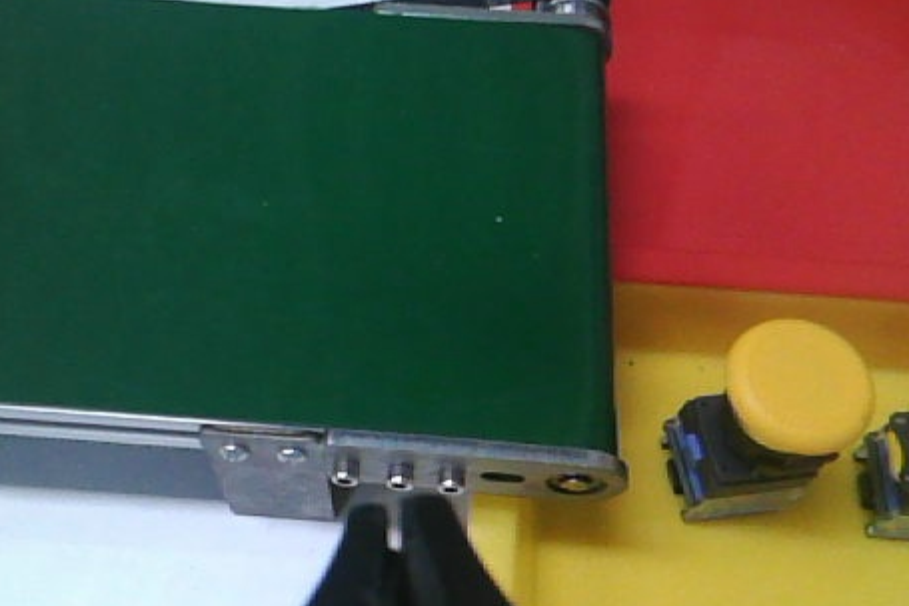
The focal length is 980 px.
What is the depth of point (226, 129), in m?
0.308
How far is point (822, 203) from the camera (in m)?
0.377
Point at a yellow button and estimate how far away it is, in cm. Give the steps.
Location: (800, 385)
Edge pixels: (728, 388), (872, 388)
Apparent size = 872 - 728 = 144 px
Real size: about 3.7 cm
Depth = focal length * real size / apparent size = 980 * 3.7 / 144 = 25.2 cm
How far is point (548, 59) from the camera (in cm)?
32.2
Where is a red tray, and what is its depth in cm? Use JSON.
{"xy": [822, 115], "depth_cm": 39.9}
